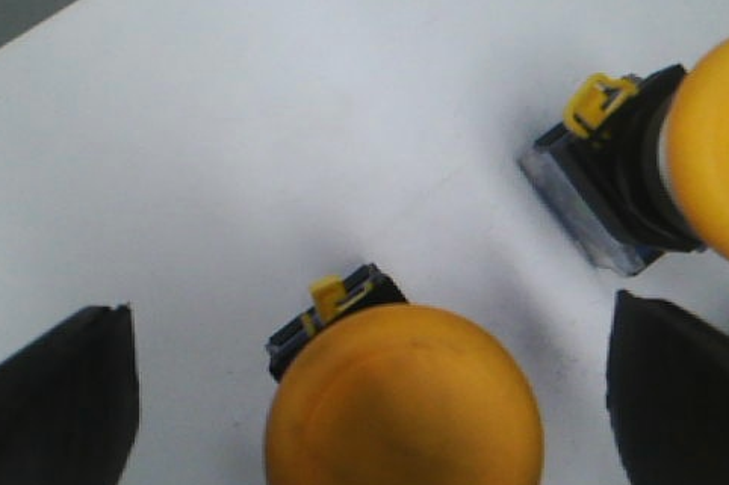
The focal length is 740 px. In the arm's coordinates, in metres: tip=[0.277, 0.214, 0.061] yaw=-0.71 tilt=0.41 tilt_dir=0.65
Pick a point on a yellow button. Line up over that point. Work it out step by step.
Yellow button: at (404, 440)
Where the gripper would land: (367, 395)
Offset right in the picture: about 0.003 m
Offset up in the picture: about -0.002 m
Picture right, in the arm's axes = (cos(yaw), sin(yaw)) = (cos(-0.71), sin(-0.71)) = (0.758, -0.652)
Picture up, in the arm's axes = (-sin(yaw), cos(yaw)) = (0.652, 0.758)
Move = offset right * picture right + offset up * picture up = 0.003 * (0.758, -0.652) + (-0.002) * (0.652, 0.758) = (0.001, -0.003) m
Target = tip + move = (0.277, 0.214) + (0.001, -0.003) = (0.278, 0.211) m
Distance to move = sqrt(0.001^2 + (-0.003)^2) = 0.003 m
Already lined up (within 0.02 m)? 0.003 < 0.02, so yes
